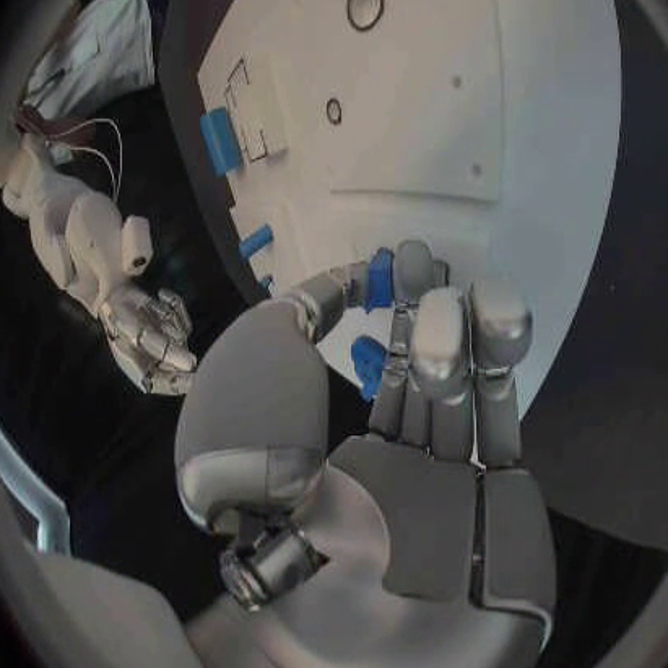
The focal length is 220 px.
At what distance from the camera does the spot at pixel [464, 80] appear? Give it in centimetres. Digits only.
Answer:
5.2
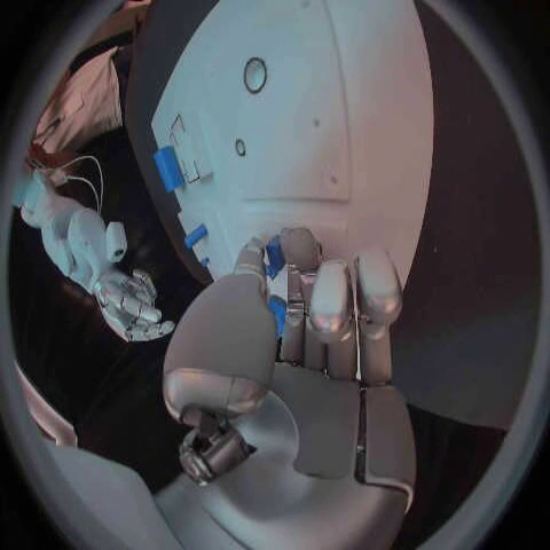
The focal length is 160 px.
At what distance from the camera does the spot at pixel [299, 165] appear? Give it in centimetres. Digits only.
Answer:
9.7
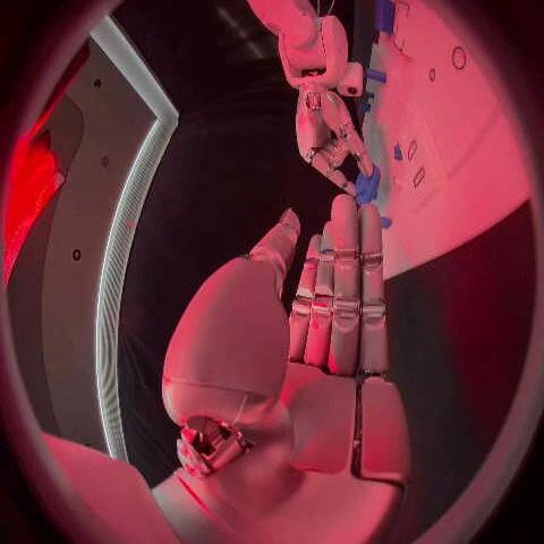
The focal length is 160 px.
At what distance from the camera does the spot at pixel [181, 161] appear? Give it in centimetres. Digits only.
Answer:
97.6
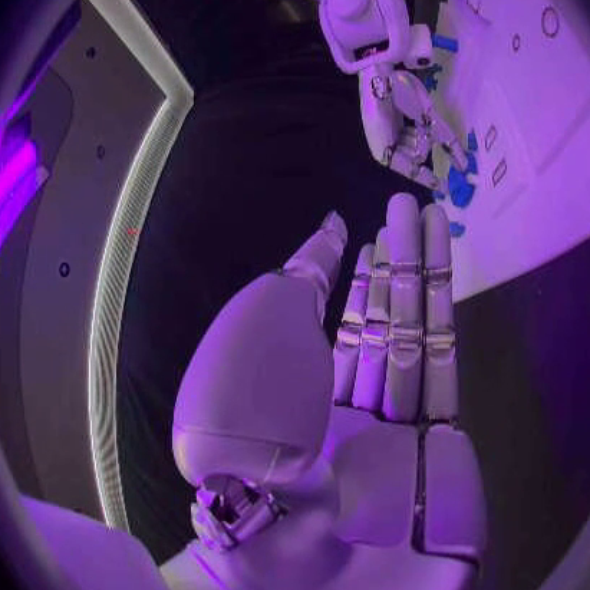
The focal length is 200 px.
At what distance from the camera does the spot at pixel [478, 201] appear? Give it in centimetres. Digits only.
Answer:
14.6
